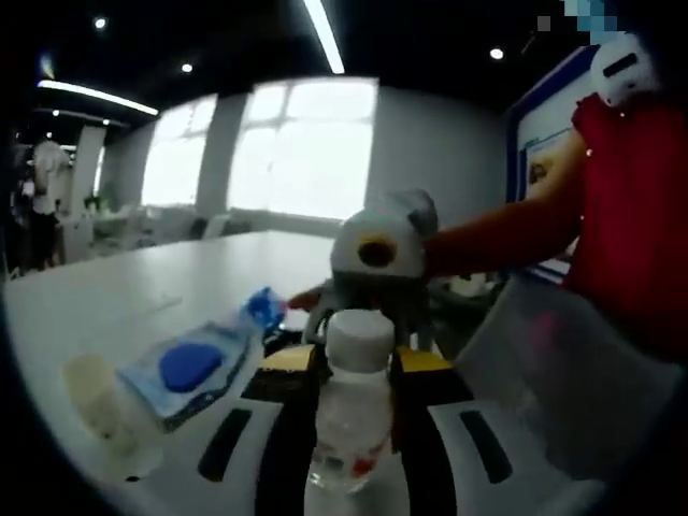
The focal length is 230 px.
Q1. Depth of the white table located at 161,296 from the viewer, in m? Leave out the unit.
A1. 0.4

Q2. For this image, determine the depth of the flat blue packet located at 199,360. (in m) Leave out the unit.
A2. 0.2

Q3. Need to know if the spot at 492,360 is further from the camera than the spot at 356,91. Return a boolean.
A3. false

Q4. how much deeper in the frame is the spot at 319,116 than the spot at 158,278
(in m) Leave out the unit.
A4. 1.8

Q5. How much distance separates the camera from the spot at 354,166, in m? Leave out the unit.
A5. 2.4

